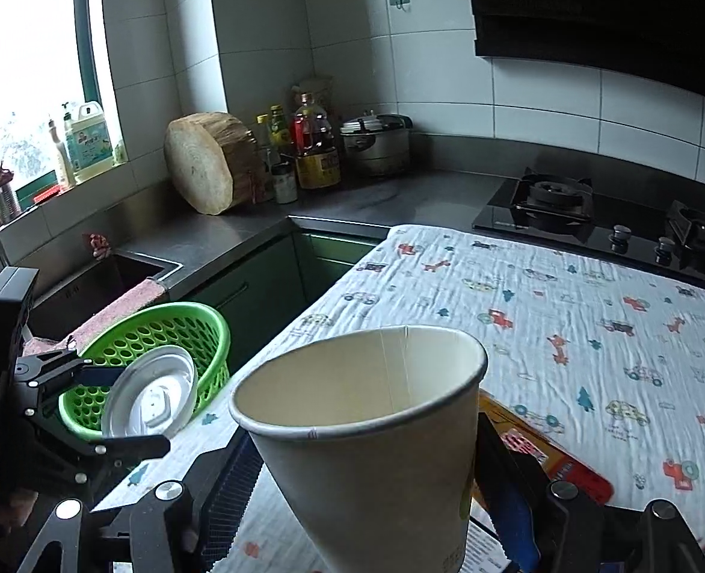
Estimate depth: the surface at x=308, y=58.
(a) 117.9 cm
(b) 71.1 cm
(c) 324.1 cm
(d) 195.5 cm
a
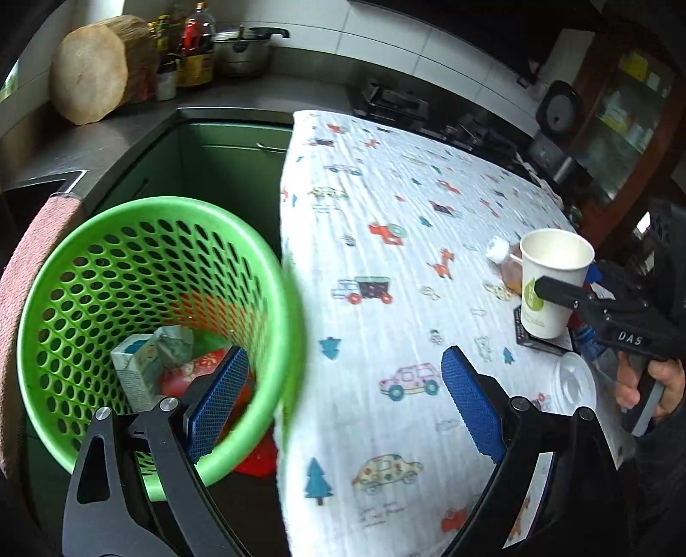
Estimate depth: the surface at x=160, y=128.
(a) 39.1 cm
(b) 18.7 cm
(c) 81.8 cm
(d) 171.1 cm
a
